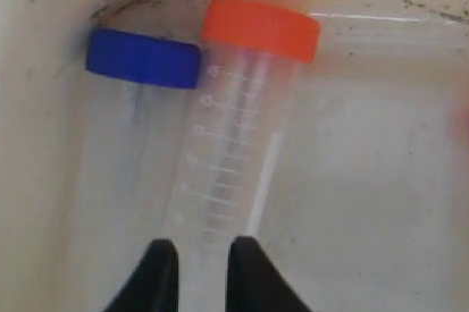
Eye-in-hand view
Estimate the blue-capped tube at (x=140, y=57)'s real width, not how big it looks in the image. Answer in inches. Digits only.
1.3
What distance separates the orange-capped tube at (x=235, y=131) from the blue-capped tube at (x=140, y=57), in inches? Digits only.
1.5
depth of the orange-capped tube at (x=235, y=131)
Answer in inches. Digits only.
7.0
